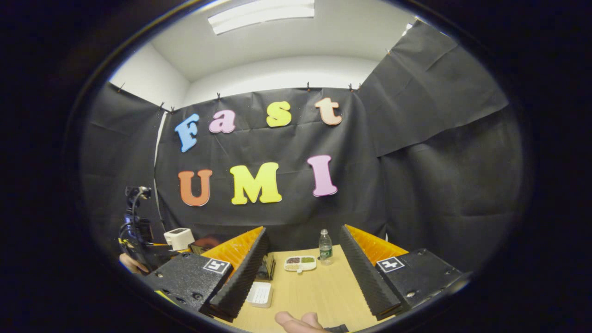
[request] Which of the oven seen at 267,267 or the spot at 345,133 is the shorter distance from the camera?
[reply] the oven seen at 267,267
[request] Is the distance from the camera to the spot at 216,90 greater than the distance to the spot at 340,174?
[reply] yes
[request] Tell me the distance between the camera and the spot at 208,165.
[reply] 100.3 cm
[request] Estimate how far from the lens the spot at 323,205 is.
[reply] 97.5 cm
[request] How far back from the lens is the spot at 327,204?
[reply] 97.8 cm
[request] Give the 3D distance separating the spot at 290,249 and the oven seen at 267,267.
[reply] 45.2 cm
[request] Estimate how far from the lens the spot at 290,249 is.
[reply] 88.7 cm
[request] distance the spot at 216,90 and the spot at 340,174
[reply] 207.3 cm
